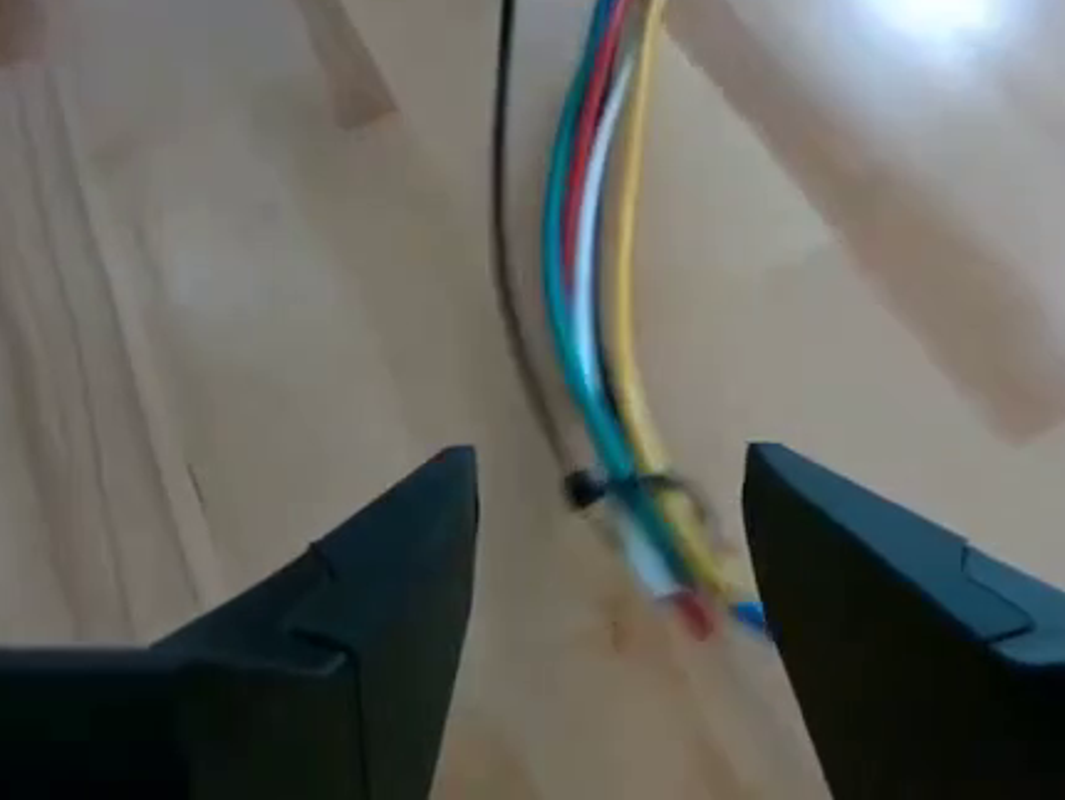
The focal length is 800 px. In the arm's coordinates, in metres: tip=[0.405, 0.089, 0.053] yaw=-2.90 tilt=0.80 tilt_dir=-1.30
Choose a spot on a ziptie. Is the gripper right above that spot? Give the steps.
Ziptie: pixel (610, 496)
Where the gripper would land: (624, 583)
Error right in the image ≈ -0.002 m
Error up in the image ≈ 0.020 m
Image right, in the arm's axes = (cos(yaw), sin(yaw)) = (cos(-2.90), sin(-2.90)) = (-0.971, -0.239)
Image up, in the arm's axes = (-sin(yaw), cos(yaw)) = (0.239, -0.971)
Move = error right × image right + error up × image up = -0.002 × (-0.971, -0.239) + 0.020 × (0.239, -0.971) = (0.007, -0.019) m
Goal = tip + move = (0.405, 0.089) + (0.007, -0.019) = (0.412, 0.070) m
Length of the move = √(0.007² + (-0.019)²) = 0.02025 m
Lined up (within 0.02 m)? 0.02025 ≥ 0.02, so no
